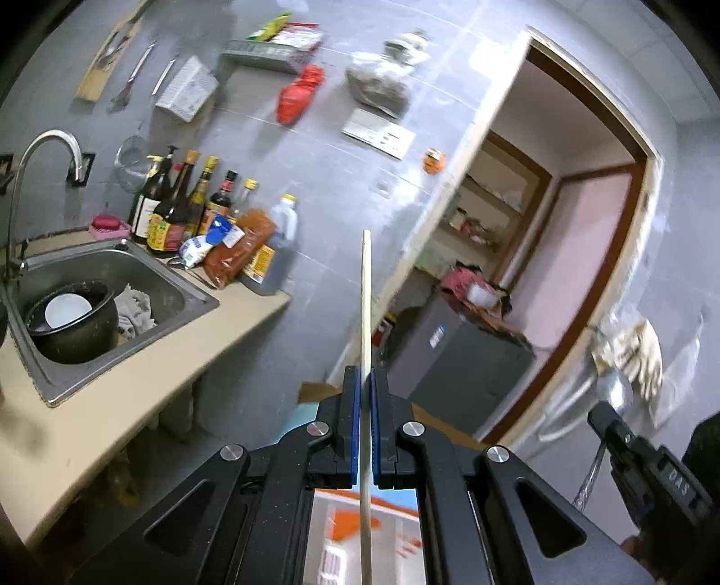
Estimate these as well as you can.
Q1. How far away from the viewer does the spot at pixel (x=563, y=271) sit in centimeters?
A1. 122.1 cm

Q2. Camera-to-spot at pixel (x=330, y=509) range in centimeters?
A2. 15.7 cm

Q3. Compute the depth of the spot at pixel (x=235, y=390) in camera coordinates. Measure in centimeters.
A3. 85.2 cm

Q4. From where this photo was taken, how far away is the spot at pixel (x=404, y=365) in centimeters?
A4. 140.0 cm

